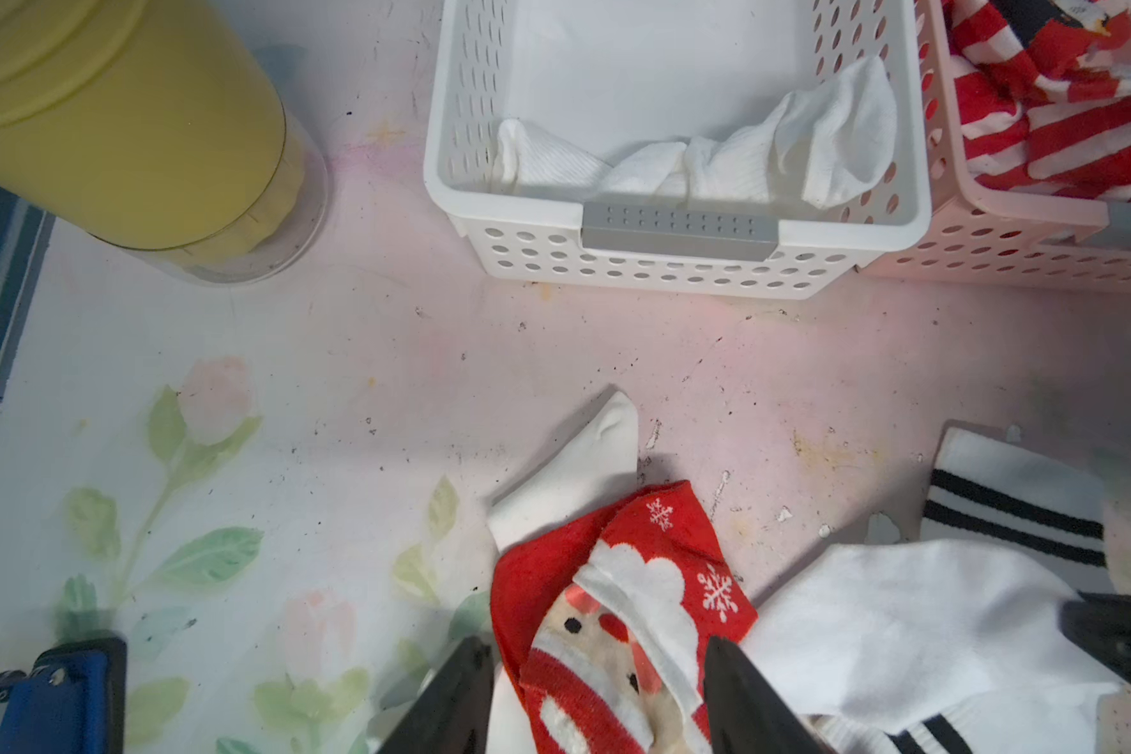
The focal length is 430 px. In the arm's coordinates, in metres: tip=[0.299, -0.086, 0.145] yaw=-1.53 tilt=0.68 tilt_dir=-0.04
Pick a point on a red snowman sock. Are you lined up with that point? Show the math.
Red snowman sock: at (637, 604)
Where the gripper would land if lowered vertically: (583, 564)
Error right in the picture ≈ 0.023 m
Error up in the picture ≈ -0.015 m
Picture right, in the arm's axes = (cos(yaw), sin(yaw)) = (cos(-1.53), sin(-1.53)) = (0.041, -0.999)
Picture up, in the arm's axes = (-sin(yaw), cos(yaw)) = (0.999, 0.041)
Move = error right × picture right + error up × picture up = 0.023 × (0.041, -0.999) + (-0.015) × (0.999, 0.041) = (-0.014, -0.024) m
Goal = tip + move = (0.299, -0.086) + (-0.014, -0.024) = (0.285, -0.110) m
Distance to move = √((-0.014)² + (-0.024)²) = 0.028 m
Lined up (within 0.02 m)? 0.028 ≥ 0.02, so no
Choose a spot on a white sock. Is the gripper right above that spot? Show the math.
White sock: at (796, 146)
Where the gripper would land if lowered vertically: (583, 564)
Error right in the picture ≈ 0.108 m
Error up in the picture ≈ 0.195 m
Picture right, in the arm's axes = (cos(yaw), sin(yaw)) = (cos(-1.53), sin(-1.53)) = (0.041, -0.999)
Picture up, in the arm's axes = (-sin(yaw), cos(yaw)) = (0.999, 0.041)
Move = error right × picture right + error up × picture up = 0.108 × (0.041, -0.999) + 0.195 × (0.999, 0.041) = (0.199, -0.100) m
Goal = tip + move = (0.299, -0.086) + (0.199, -0.100) = (0.498, -0.186) m
Distance to move = √(0.199² + (-0.100)²) = 0.223 m
Lined up (within 0.02 m)? 0.223 ≥ 0.02, so no
